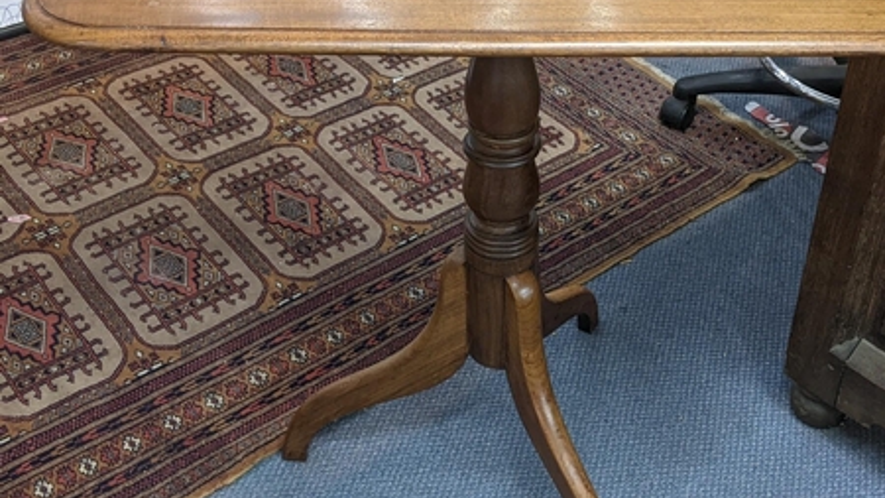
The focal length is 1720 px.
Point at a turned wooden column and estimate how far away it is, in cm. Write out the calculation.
Location: (500, 195)
Edge pixels: (488, 365), (504, 62)
Span in pixels = √((504 - 488)² + (365 - 62)²) = 303 px
Physical span ≈ 29.2 cm
Distance = focal length · physical span / span in pixels = 1720 · 29.2 / 303 = 165.8 cm
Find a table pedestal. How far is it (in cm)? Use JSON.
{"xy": [492, 310], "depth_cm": 174.1}
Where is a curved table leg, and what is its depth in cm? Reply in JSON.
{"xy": [557, 437], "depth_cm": 174.5}
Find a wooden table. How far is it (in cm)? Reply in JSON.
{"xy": [488, 0], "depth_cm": 138.5}
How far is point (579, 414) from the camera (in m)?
1.94
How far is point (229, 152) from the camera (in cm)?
233.5
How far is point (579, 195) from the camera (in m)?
2.26
